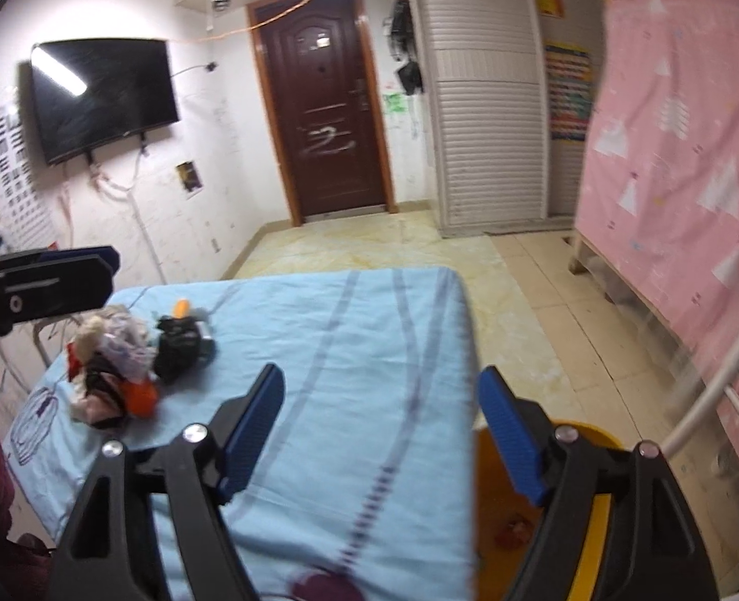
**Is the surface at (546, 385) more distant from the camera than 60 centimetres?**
yes

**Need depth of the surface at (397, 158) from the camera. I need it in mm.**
2313 millimetres

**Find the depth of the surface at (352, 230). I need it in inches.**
93.8 inches

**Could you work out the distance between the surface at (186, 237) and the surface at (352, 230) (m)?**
1.241 metres

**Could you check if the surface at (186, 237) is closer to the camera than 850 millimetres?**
no

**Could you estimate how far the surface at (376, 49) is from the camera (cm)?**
178.2 centimetres

